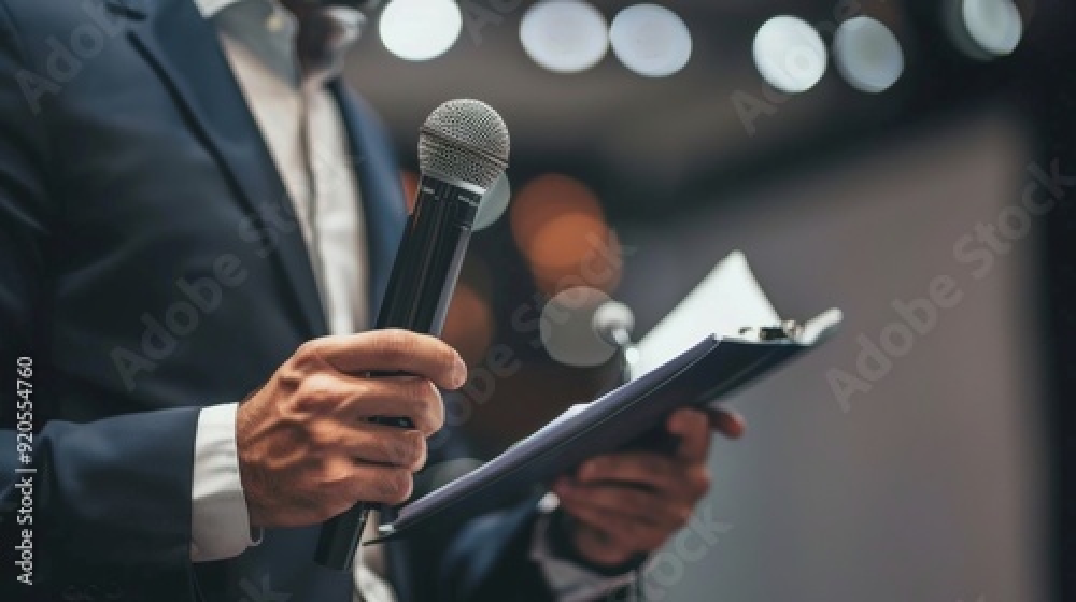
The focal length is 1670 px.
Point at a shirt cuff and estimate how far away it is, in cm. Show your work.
Location: (218, 489)
Opposite edges: (216, 407), (220, 557)
Size in the image = √((220 - 216)² + (557 - 407)²) = 150 px
Actual size ≈ 8.1 cm
Distance = focal length × actual size / size in the image = 1670 × 8.1 / 150 = 90.2 cm
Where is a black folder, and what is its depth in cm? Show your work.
Location: (614, 422)
Opposite edges: (369, 542), (838, 310)
Size in the image = √((838 - 369)² + (542 - 310)²) = 523 px
Actual size ≈ 28.8 cm
Distance = focal length × actual size / size in the image = 1670 × 28.8 / 523 = 92.0 cm
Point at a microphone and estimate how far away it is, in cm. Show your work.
Location: (431, 259)
Opposite edges: (332, 568), (478, 104)
Size in the image = √((478 - 332)² + (568 - 104)²) = 486 px
Actual size ≈ 24.8 cm
Distance = focal length × actual size / size in the image = 1670 × 24.8 / 486 = 85.2 cm
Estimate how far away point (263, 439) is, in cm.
88.6
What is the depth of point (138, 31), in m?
1.001
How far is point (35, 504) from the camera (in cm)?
89.2
